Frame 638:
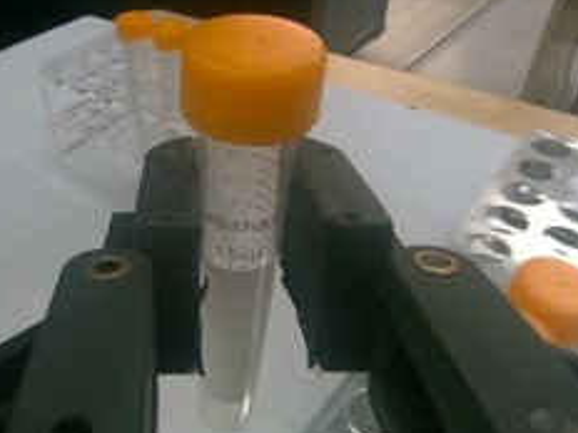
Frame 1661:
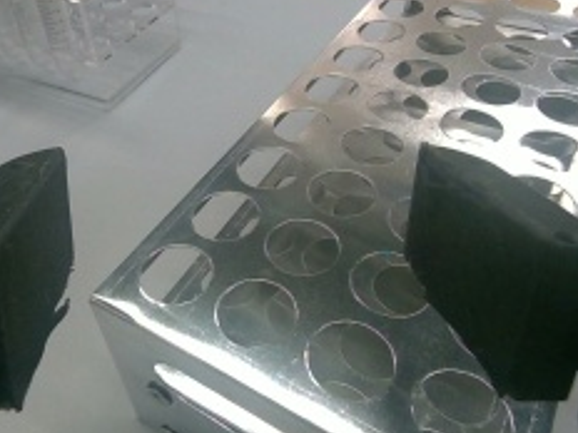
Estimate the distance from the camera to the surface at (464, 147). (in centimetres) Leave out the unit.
17.2
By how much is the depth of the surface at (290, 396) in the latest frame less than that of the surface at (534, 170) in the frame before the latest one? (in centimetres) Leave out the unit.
16.2
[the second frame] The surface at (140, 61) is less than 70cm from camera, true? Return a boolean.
true
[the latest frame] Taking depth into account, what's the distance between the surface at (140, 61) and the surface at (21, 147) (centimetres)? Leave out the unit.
9.2
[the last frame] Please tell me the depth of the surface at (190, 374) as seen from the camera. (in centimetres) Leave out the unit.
13.3
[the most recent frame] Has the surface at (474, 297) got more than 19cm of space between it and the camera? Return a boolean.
false
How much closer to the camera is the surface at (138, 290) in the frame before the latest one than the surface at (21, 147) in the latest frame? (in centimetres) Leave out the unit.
21.6
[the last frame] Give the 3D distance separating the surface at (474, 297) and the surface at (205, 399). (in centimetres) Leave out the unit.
7.6
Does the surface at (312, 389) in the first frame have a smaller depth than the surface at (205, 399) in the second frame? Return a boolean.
false
